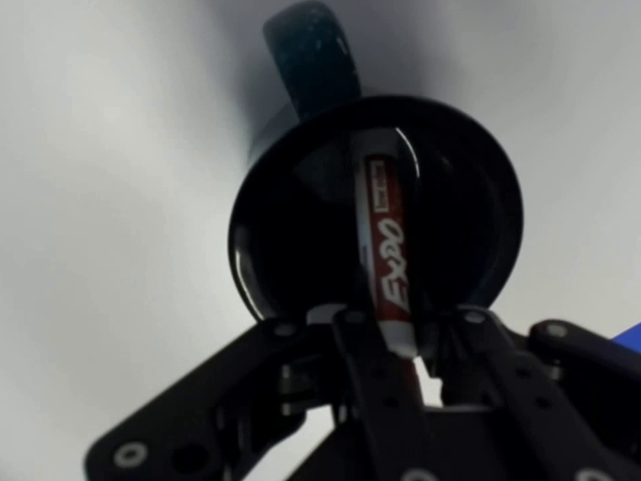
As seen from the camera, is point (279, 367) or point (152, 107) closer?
point (279, 367)

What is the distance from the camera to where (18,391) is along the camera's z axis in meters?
0.280

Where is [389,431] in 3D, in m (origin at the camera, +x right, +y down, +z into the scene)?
(0.011, 0.031, 0.080)

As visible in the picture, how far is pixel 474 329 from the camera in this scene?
0.408 feet

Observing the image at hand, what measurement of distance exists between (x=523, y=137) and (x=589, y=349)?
0.544 ft

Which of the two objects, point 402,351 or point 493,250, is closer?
point 402,351

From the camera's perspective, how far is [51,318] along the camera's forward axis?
26.3 centimetres

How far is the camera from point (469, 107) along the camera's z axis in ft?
0.810

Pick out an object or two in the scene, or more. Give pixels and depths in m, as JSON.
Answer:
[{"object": "marker", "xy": [388, 246], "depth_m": 0.167}]

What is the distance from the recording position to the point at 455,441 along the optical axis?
8.9cm

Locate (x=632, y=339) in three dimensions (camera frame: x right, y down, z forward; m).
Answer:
(0.196, 0.062, 0.319)

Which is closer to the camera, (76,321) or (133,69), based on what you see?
(133,69)

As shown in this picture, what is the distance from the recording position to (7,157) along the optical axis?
22.8cm

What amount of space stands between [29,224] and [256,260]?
14.4 cm

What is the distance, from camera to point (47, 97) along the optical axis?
220 millimetres

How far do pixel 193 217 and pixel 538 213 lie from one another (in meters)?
0.186

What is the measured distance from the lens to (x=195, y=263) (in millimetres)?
260

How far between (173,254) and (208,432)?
7.14 inches
